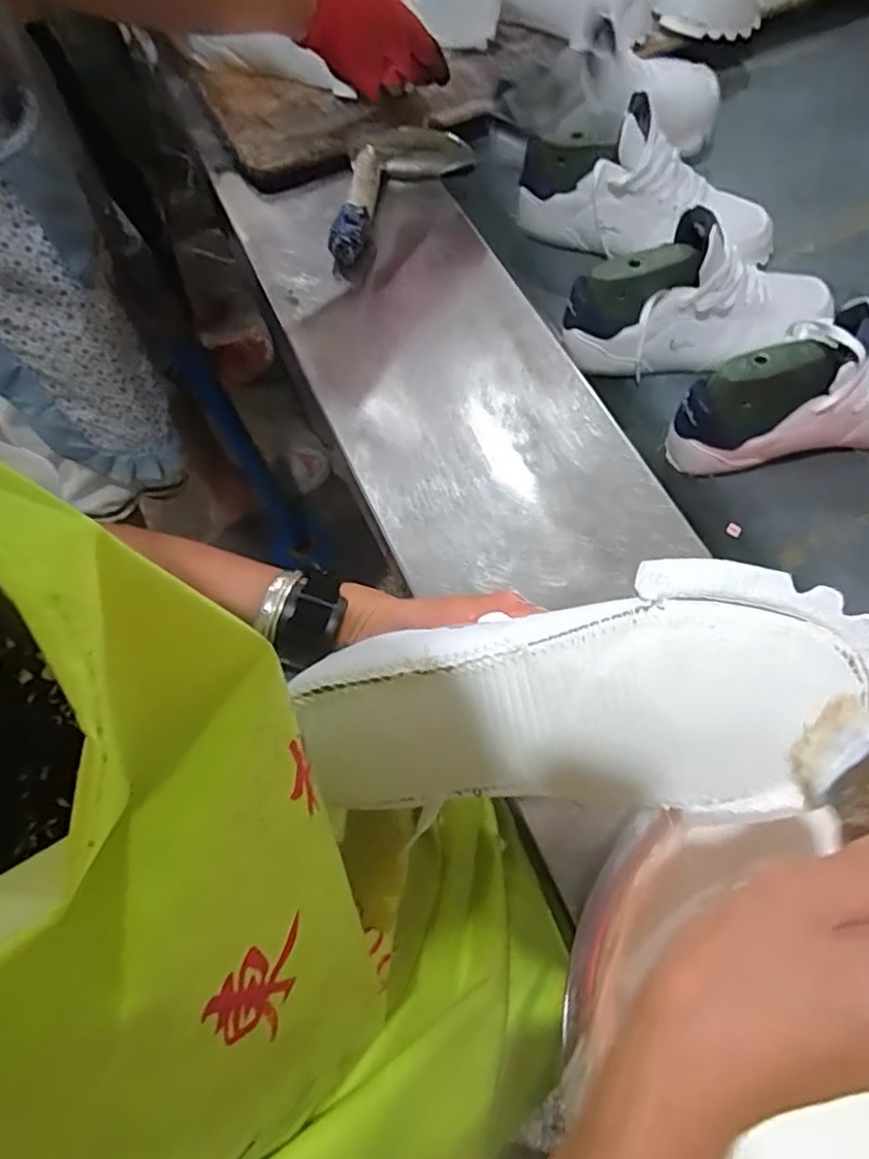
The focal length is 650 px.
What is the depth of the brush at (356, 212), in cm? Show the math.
Opposite edges: (374, 147), (338, 275)
Real size across the line of sight ≈ 14.0 cm
Size in pixels = √((374 − 338)² + (275 − 147)²) = 133 px
Distance = focal length × real size / size in pixels = 650 × 14.0 / 133 = 68.4 cm
